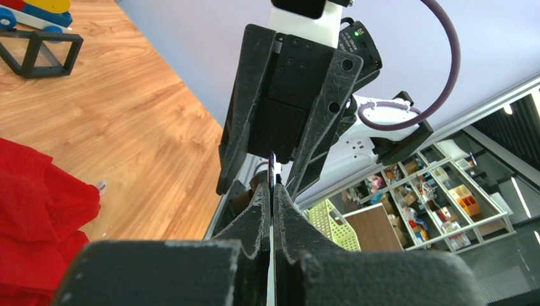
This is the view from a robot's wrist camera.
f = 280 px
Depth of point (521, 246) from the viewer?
382.7 centimeters

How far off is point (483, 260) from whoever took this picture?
398.5 centimeters

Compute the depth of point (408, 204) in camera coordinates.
483.7 centimeters

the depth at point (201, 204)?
55.4 centimeters

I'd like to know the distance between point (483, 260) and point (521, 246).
51.3 centimeters

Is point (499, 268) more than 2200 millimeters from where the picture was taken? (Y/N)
Y

